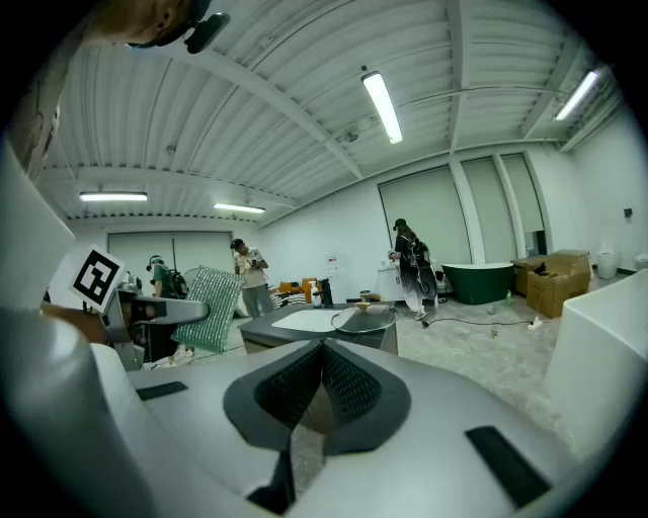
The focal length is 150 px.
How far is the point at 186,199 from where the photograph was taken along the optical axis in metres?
2.430

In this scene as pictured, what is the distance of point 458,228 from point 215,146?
425.0 cm

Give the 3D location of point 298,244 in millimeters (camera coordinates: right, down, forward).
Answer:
(-721, -550, 4212)

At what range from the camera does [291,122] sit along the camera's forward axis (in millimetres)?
1514

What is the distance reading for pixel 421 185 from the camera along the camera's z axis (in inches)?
102.77

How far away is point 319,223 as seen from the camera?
3808 mm

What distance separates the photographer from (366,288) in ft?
10.921

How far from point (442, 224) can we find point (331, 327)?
313.5cm

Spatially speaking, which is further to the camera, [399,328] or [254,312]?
[254,312]

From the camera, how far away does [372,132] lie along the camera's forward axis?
1.870 meters

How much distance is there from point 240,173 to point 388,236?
10.109ft

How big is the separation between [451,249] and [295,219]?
384.2cm

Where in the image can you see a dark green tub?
[481,280]

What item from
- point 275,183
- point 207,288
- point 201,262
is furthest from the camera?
point 201,262

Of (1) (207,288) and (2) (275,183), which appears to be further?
(2) (275,183)

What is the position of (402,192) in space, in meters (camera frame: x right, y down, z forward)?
(1.646, -1.498, 2.828)

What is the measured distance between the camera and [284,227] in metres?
4.425

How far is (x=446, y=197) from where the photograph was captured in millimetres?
2401
